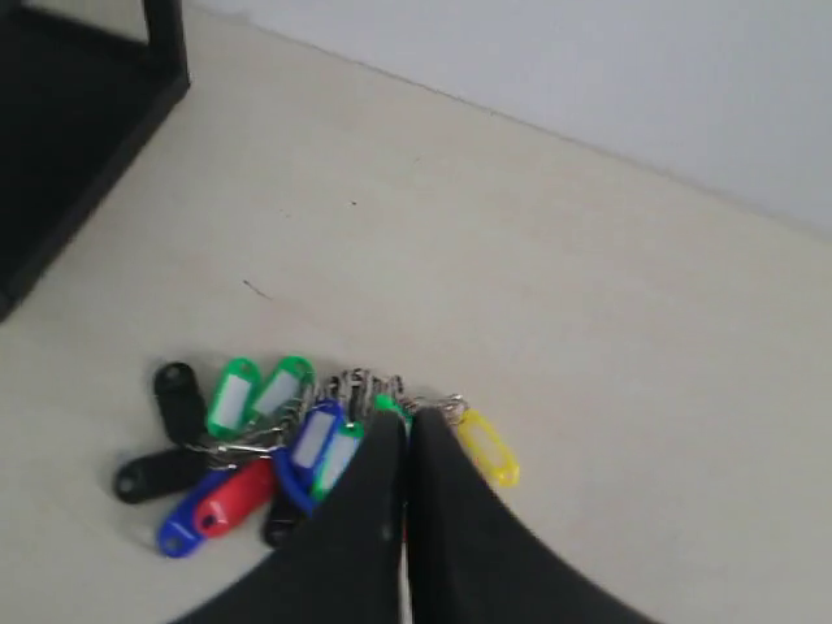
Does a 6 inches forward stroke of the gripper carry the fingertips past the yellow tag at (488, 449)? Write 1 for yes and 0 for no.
0
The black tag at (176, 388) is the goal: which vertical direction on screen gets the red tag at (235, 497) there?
up
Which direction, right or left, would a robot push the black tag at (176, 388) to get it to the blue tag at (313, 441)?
right
